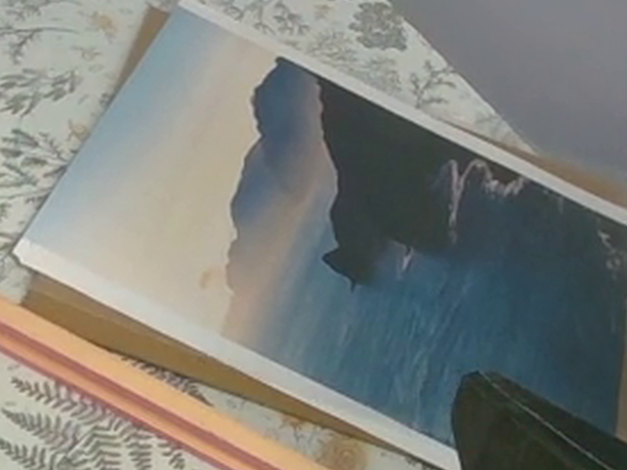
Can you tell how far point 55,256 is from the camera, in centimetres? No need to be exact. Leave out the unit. 58
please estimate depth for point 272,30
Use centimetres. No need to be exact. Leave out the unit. 79
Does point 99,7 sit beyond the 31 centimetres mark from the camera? Yes
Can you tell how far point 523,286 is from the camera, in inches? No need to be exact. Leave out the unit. 28
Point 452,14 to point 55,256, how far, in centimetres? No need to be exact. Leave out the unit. 48
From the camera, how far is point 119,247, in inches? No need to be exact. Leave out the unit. 24
